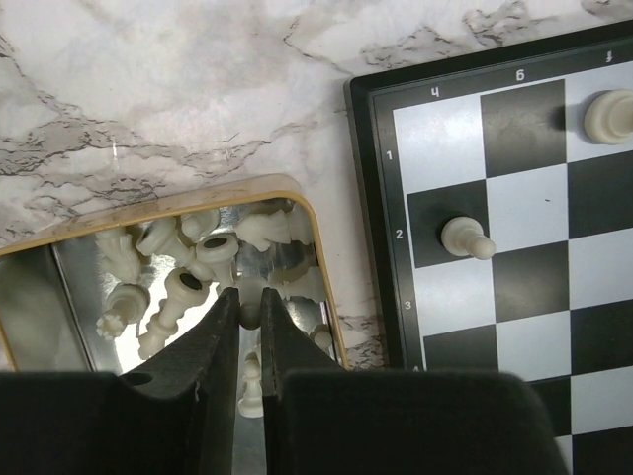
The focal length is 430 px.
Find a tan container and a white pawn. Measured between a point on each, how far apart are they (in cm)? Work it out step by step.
Tan container: pixel (45, 281), depth ~ 18.2 cm
White pawn: pixel (464, 239), depth ~ 16.5 cm
Difference in the image plane ~ 17.2 cm
Depth difference = 18.2 - 16.5 = 1.7 cm
Straight-line distance = sqrt(difference in the image plane**2 + depth difference**2) = sqrt(17.2**2 + 1.7**2) = 17.3 cm
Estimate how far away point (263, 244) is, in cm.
17.8
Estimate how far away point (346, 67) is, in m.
0.17
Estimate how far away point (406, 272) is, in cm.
17.8
